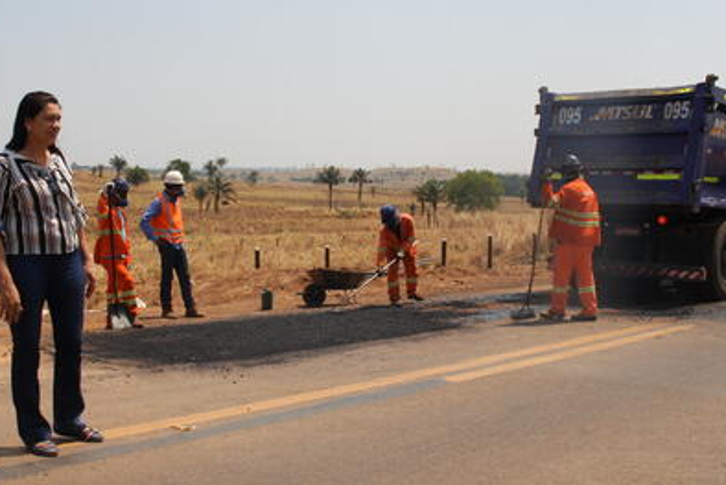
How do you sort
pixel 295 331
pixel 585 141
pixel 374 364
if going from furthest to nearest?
pixel 585 141 > pixel 295 331 > pixel 374 364

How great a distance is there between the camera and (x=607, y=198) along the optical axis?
1202cm

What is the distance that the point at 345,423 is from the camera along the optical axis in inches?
208

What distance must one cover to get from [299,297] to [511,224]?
556 inches

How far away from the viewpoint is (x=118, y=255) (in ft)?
32.1

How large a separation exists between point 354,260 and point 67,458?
18000 millimetres

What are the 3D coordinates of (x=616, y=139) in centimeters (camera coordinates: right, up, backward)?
(342, 139, -1211)

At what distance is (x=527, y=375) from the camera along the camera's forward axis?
685 cm

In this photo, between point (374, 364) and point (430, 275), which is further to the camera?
point (430, 275)

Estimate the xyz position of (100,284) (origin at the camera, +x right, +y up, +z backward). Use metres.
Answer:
(-4.94, -0.80, -16.83)

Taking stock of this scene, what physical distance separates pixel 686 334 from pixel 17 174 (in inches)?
273

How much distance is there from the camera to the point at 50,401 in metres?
5.68

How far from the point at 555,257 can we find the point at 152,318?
4.97 meters

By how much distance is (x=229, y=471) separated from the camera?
14.3ft

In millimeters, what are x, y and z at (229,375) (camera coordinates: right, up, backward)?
(-987, -979, -6633)

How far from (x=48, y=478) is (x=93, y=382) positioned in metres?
2.12

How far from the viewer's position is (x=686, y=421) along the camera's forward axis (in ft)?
18.3

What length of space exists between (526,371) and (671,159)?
5658 mm

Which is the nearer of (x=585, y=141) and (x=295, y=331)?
(x=295, y=331)

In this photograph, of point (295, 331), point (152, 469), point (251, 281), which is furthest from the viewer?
point (251, 281)

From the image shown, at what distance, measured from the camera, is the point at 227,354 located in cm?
745

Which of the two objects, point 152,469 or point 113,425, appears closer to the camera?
point 152,469

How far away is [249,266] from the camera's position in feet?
67.8
